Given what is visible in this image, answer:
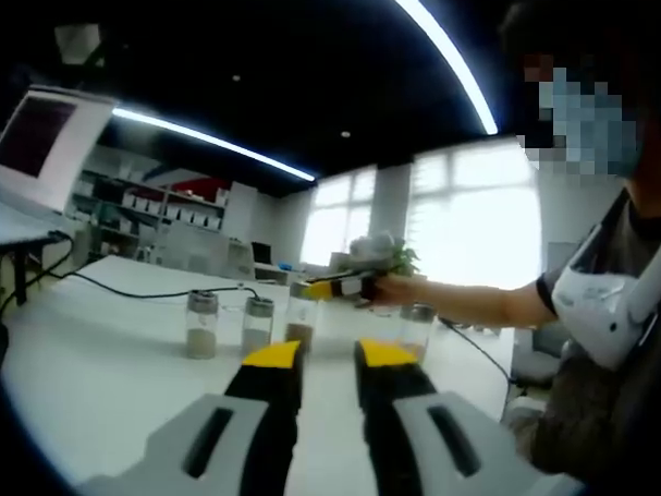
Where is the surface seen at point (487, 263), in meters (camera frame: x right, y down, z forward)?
(1.666, 0.171, 1.998)

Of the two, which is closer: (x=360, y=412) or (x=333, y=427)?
(x=333, y=427)

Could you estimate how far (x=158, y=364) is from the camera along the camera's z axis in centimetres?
18.7

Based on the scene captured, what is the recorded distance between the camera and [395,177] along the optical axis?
3203 mm

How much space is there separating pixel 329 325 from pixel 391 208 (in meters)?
2.83

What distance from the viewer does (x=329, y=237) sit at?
412.5 cm

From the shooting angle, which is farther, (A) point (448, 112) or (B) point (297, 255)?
(B) point (297, 255)

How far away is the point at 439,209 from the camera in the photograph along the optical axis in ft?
8.44

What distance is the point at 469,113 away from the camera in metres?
2.01

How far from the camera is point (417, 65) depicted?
1.60 meters

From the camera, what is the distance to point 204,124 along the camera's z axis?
3.20 m

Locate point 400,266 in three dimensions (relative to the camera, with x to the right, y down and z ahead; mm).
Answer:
(344, 92, 1084)

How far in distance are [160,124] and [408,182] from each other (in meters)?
3.95

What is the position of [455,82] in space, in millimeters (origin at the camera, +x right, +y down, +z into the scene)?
(1322, -1723, 1635)

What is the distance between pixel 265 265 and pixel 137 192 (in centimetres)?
346.9

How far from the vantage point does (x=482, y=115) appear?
157.5cm

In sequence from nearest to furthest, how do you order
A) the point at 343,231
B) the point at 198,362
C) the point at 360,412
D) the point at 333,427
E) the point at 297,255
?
the point at 333,427 → the point at 360,412 → the point at 198,362 → the point at 343,231 → the point at 297,255

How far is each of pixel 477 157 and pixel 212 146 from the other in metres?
4.82

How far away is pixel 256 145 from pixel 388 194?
8.764 feet

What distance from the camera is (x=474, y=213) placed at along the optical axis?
7.237 feet

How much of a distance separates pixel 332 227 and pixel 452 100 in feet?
9.50

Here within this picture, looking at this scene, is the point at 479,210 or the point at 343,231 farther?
the point at 343,231

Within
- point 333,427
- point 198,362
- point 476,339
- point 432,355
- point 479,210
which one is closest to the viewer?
point 333,427
